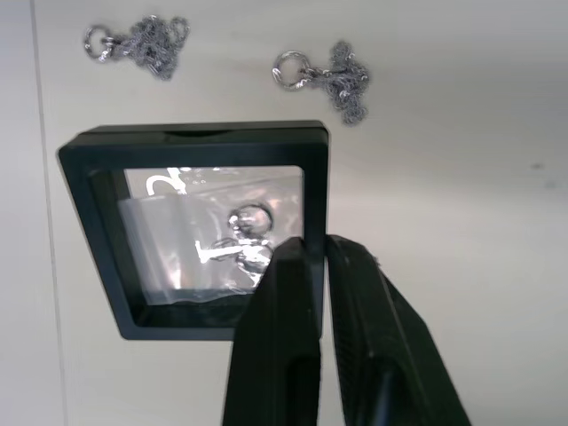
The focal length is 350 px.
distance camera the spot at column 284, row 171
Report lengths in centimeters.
The depth is 10.1 centimeters.

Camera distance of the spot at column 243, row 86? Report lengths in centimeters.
20.4 centimeters.

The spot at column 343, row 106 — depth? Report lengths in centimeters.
Maybe 20.0 centimeters.

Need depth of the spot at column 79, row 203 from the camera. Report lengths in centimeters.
Roughly 9.9 centimeters from the viewpoint.

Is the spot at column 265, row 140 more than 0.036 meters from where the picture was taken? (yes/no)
Yes

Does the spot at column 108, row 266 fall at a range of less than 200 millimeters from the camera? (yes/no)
Yes

